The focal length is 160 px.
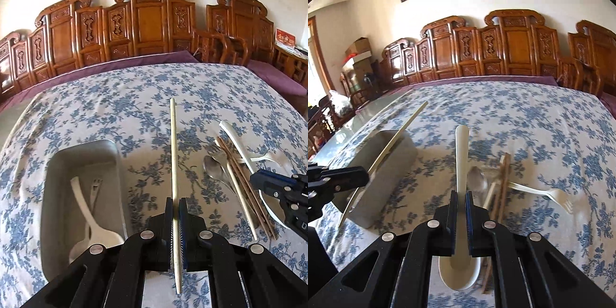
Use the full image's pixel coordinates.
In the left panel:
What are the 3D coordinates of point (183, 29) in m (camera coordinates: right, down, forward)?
(0.187, -0.976, 0.988)

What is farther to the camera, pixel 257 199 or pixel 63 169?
pixel 63 169

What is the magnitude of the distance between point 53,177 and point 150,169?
0.549 ft

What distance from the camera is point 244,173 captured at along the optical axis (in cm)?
24.1

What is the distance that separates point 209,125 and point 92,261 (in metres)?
0.334

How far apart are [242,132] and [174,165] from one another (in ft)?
0.833

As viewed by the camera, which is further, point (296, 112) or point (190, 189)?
point (296, 112)

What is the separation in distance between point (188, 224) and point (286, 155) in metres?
0.321

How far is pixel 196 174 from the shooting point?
260 mm

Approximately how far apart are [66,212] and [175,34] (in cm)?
131.7

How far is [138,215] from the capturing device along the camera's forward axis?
22.3cm

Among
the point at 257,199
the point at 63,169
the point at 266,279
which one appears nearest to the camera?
the point at 266,279

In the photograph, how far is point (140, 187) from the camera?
252mm

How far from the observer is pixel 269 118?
35.3 centimetres

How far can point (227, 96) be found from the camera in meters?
0.422

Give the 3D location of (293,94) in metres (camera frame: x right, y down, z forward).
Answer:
(0.917, -0.428, 0.754)

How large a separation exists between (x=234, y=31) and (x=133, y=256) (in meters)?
1.573

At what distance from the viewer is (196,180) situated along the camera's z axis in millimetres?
253

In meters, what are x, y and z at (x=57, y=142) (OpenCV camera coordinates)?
(-0.234, -0.030, 0.343)

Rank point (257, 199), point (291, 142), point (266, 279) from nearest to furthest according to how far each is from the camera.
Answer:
1. point (266, 279)
2. point (257, 199)
3. point (291, 142)

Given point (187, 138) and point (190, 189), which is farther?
point (187, 138)

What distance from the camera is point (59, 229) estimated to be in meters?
0.198

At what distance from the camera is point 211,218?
0.686ft
